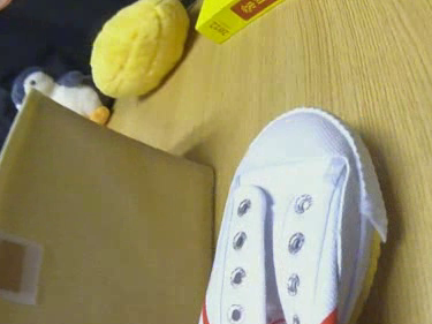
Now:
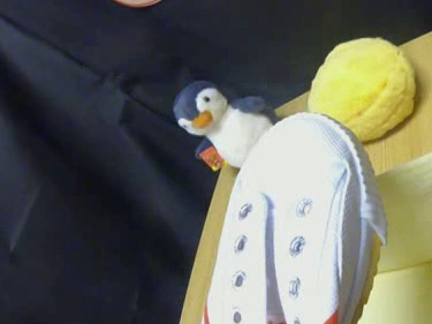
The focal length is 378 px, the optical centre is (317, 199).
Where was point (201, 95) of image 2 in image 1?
[28, 79]
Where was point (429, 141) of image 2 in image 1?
[187, 80]
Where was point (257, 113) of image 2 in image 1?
[79, 86]
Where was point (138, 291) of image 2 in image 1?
hidden
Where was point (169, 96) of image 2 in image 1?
hidden
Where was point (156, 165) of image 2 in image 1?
hidden
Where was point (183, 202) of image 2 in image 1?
hidden
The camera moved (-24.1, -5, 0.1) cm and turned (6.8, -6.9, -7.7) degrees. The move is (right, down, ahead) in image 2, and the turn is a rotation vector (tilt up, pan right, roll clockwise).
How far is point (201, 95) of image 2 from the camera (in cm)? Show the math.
In image 1: (28, 79)
Lens distortion: too large to triangulate
Depth by eye ≈ 59.8 cm
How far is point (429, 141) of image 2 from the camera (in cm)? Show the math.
In image 1: (187, 80)
Lens distortion: too large to triangulate
Depth by eye ≈ 48.0 cm
